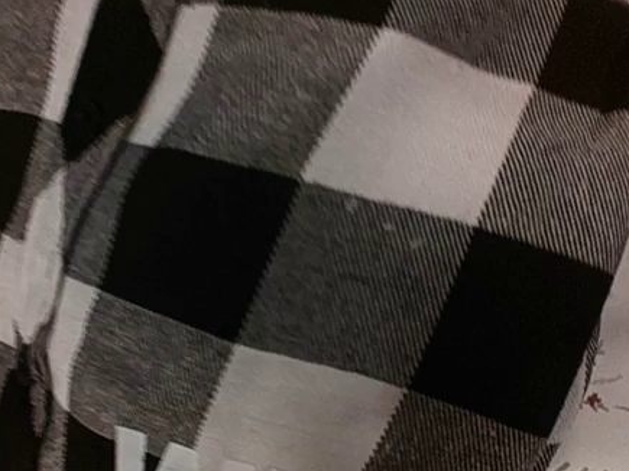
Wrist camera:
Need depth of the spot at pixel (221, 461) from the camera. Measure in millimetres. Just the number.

106

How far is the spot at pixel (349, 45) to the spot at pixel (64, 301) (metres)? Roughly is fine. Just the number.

0.09

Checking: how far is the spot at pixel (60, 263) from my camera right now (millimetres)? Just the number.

115

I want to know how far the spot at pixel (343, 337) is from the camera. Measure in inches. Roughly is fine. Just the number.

4

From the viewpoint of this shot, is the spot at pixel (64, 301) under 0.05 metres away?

no

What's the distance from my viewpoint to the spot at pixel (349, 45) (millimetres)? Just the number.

105

